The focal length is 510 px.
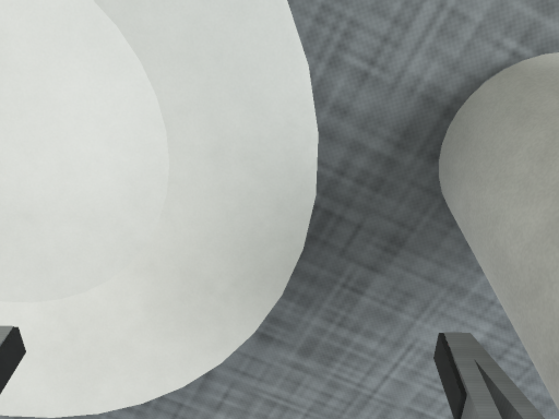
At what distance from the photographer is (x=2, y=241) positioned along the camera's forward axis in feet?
0.626

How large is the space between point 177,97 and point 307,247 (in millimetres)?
71

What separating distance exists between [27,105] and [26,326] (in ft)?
0.300

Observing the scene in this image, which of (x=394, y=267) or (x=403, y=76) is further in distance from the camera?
(x=394, y=267)

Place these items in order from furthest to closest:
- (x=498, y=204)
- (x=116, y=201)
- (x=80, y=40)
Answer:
1. (x=116, y=201)
2. (x=80, y=40)
3. (x=498, y=204)

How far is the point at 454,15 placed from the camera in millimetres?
152

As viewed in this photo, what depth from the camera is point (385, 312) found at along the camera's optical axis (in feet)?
0.664

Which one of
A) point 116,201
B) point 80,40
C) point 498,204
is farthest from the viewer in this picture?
point 116,201

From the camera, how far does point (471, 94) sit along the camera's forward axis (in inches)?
6.20

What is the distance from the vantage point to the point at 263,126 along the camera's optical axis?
15.5 centimetres

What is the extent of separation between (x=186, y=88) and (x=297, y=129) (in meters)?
0.037

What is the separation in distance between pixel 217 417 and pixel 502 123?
0.177m

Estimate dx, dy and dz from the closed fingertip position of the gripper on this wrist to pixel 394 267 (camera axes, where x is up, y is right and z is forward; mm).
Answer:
(2, 52, 99)

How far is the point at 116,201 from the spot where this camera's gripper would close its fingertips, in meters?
0.103

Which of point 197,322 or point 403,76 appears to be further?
point 197,322

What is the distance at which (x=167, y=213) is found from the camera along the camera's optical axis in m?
0.181

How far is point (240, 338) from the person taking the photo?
0.190 m

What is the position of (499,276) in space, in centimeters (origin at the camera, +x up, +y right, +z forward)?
(-1.5, 5.0, 11.6)

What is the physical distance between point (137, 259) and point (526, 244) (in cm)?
13.6

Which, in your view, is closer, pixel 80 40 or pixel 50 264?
pixel 80 40

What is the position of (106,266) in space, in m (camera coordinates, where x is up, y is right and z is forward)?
(-0.022, -0.065, 0.194)

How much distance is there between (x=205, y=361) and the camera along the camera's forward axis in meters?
0.196

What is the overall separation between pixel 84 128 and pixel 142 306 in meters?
0.070

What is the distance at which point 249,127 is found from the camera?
157mm

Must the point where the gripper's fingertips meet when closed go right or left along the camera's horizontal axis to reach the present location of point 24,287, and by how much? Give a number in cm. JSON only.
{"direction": "left", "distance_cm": 9.0}

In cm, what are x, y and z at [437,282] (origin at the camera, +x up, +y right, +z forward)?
(-2.7, 6.0, 19.5)
